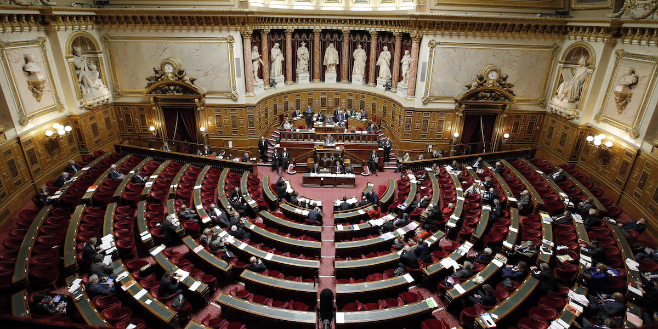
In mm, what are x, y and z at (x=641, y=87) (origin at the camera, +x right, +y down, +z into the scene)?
(14272, -3515, 15453)

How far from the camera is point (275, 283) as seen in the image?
10.6m

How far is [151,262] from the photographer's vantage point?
12.4 metres

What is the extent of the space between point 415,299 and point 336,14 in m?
20.2

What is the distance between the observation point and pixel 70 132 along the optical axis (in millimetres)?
18562

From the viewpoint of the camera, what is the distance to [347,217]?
49.3 feet

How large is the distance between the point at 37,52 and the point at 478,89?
24.1m

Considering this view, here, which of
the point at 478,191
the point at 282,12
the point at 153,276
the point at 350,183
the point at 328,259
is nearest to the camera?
the point at 153,276

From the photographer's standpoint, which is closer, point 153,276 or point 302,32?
point 153,276

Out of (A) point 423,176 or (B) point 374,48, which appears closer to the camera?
(A) point 423,176

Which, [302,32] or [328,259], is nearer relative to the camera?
[328,259]

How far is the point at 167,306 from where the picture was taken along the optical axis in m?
9.57

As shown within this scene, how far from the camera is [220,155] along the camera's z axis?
871 inches

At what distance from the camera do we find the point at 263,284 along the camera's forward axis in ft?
34.7

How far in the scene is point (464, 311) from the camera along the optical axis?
31.5ft

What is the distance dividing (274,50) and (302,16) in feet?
10.7

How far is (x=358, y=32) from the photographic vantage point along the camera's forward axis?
26234mm

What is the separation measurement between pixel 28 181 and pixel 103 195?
13.9 feet

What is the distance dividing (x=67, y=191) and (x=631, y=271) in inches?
856

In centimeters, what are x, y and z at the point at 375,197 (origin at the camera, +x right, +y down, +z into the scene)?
(227, 158, 1638)

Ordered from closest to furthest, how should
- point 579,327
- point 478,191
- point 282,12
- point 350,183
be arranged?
point 579,327, point 478,191, point 350,183, point 282,12

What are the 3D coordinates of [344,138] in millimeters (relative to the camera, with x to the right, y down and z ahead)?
(1011, -1747, 22719)

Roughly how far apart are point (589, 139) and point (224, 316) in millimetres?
19310
